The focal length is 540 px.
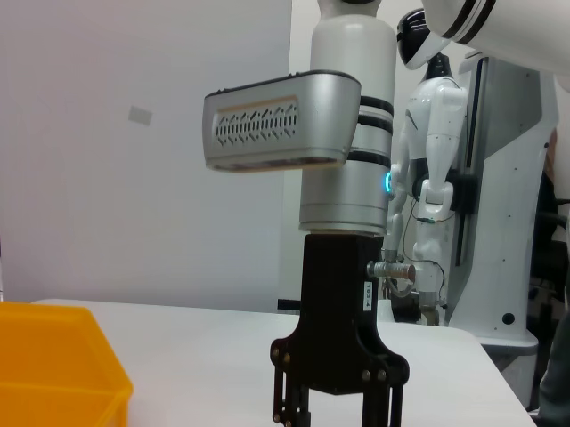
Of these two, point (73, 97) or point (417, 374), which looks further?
point (73, 97)

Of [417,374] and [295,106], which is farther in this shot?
[417,374]

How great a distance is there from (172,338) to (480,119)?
153.5 centimetres

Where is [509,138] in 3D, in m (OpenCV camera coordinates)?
(0.773, -0.260, 1.830)

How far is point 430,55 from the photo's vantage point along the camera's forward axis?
6.289 ft

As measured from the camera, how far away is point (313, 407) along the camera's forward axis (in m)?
0.51

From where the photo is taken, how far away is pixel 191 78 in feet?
2.42

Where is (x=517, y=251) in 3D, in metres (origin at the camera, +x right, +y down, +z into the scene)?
(0.832, 0.124, 1.902)

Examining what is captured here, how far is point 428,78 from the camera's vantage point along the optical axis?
1964mm

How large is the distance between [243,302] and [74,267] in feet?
0.81

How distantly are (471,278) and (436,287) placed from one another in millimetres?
182

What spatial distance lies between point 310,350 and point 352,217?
0.08 meters

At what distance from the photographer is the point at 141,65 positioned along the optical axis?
0.73 meters

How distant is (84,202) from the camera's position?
2.519 feet

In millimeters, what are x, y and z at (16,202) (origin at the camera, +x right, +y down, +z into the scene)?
(-366, -19, 764)

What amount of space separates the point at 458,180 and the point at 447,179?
39 millimetres

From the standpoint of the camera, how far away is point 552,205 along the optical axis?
2.45 metres

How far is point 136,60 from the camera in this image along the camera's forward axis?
0.73 metres

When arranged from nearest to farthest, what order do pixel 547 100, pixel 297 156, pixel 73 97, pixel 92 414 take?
pixel 297 156
pixel 92 414
pixel 73 97
pixel 547 100

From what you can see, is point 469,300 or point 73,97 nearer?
point 73,97

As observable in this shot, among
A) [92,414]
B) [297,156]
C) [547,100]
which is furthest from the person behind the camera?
[547,100]

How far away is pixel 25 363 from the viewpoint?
402 mm

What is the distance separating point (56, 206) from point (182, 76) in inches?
10.04
